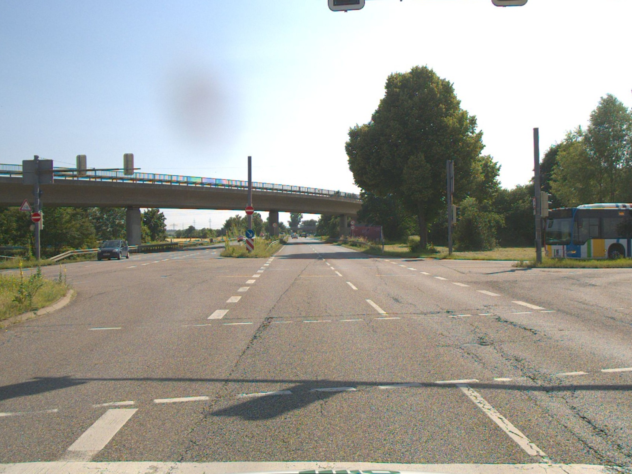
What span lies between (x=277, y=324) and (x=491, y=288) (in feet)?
29.8

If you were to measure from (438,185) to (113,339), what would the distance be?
4527 cm

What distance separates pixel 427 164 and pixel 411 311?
37.5m

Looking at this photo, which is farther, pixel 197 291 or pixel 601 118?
pixel 601 118

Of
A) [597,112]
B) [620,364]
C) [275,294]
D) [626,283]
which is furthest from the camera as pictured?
[597,112]

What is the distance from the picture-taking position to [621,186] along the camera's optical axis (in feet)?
149

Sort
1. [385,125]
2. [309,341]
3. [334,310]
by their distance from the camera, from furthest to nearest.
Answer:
[385,125] → [334,310] → [309,341]

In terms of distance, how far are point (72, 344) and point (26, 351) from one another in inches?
24.7

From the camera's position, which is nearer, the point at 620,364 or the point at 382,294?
the point at 620,364

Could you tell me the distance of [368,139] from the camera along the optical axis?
52.2 metres

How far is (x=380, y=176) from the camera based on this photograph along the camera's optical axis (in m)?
52.3

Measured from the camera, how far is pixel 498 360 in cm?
787

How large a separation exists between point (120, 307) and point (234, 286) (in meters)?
5.76

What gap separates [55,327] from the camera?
1070 centimetres

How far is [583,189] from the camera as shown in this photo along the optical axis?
4609cm

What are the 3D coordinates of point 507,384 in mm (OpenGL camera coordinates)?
(1983, -1452, -6613)

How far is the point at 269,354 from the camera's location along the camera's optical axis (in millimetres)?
8124

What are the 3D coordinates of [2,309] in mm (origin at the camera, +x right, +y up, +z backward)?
(-5366, -1190, -10923)

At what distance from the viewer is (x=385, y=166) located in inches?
2033

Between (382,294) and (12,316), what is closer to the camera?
(12,316)

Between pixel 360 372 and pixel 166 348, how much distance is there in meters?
2.87

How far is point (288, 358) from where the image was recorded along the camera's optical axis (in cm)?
788

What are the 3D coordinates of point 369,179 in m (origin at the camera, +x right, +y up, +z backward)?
(4.41, 4.50, -52.34)
